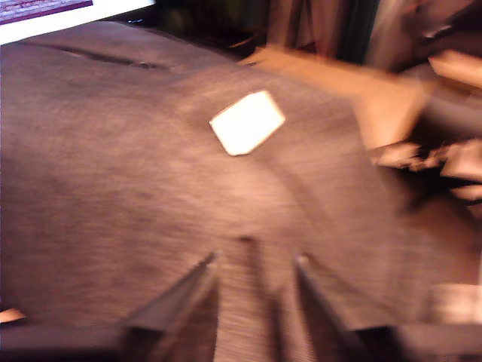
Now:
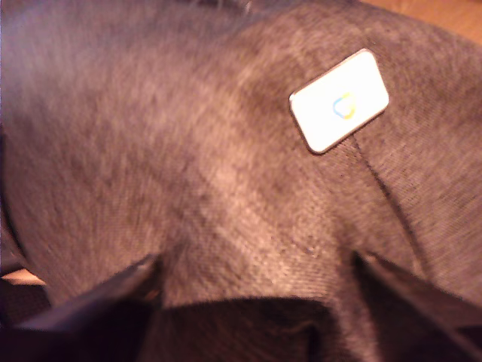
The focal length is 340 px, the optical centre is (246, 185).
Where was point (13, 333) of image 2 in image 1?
on the gripper
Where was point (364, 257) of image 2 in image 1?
on the gripper
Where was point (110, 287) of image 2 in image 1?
on the gripper
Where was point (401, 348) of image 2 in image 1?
on the gripper
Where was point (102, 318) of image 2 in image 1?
on the gripper
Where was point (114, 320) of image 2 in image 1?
on the gripper
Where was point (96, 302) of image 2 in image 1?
on the gripper
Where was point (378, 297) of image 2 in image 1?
on the gripper
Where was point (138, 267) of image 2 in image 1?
on the gripper
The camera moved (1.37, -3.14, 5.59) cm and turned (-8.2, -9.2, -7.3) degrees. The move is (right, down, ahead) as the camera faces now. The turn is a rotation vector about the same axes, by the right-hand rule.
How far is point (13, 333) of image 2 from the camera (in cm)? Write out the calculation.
Match in image 1: it moves with the camera, so can't triangulate
Depth by eye: about 6.2 cm
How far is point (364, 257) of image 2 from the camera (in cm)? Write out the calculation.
Match in image 1: it moves with the camera, so can't triangulate
Depth by eye: about 12.0 cm
